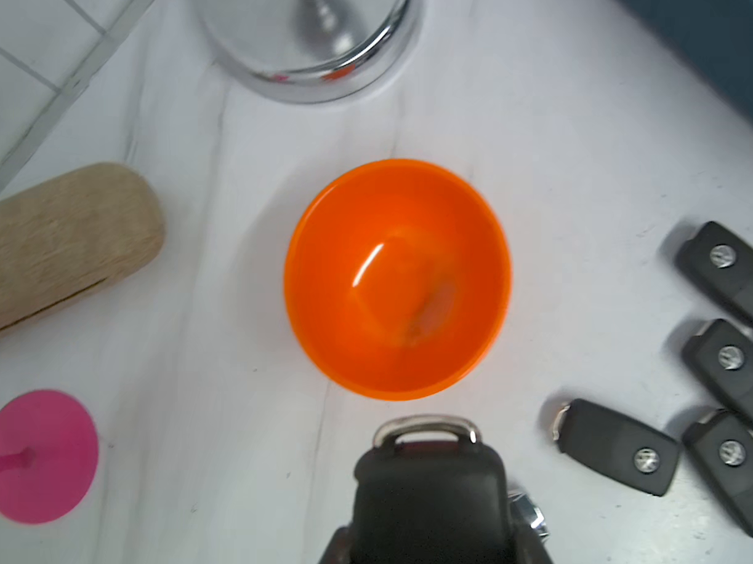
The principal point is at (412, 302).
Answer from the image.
<question>Could you estimate the x, y, z coordinates of the chrome-and-black car key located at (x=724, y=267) relative to the camera? I'd like them in meters, and the axes are x forward, y left, z up.</question>
<answer>(0.233, -0.165, 0.021)</answer>
